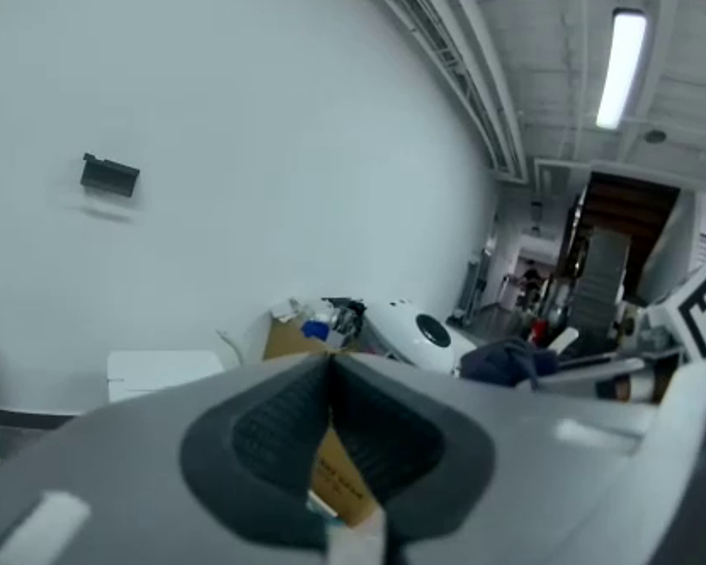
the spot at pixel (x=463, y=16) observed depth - 106.5 centimetres
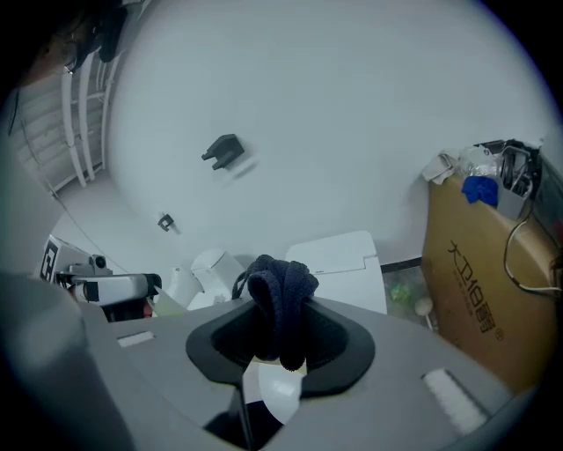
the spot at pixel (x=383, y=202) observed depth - 51.9 centimetres
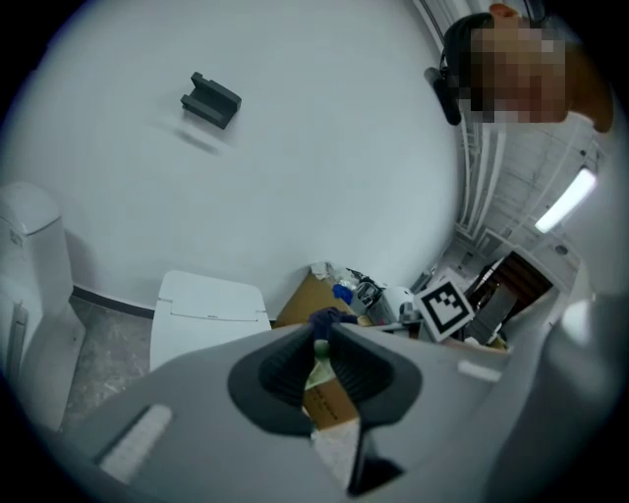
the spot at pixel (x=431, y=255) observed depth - 265.9 centimetres
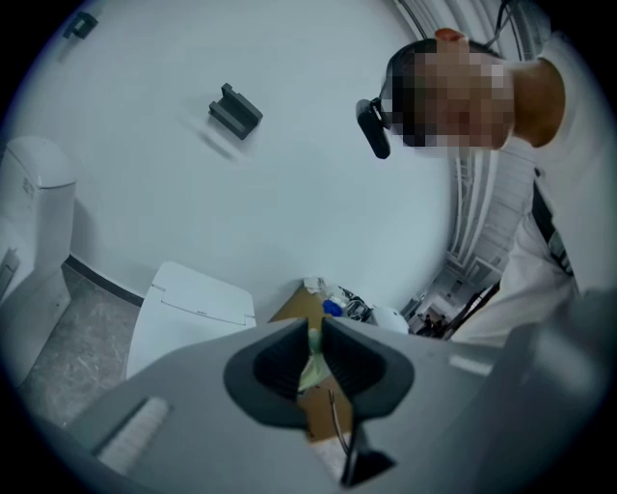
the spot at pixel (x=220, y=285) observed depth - 54.8 centimetres
